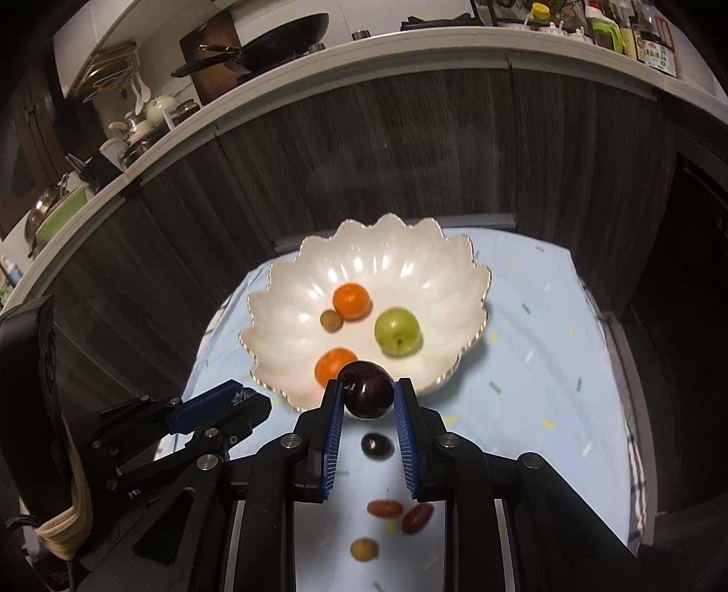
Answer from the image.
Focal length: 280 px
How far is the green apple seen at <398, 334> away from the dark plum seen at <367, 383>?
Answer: Looks like 165 mm.
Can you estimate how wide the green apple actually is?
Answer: I'd estimate 47 mm.
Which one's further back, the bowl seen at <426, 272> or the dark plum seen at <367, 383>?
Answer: The bowl is more distant.
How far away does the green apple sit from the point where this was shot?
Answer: About 279 mm from the camera.
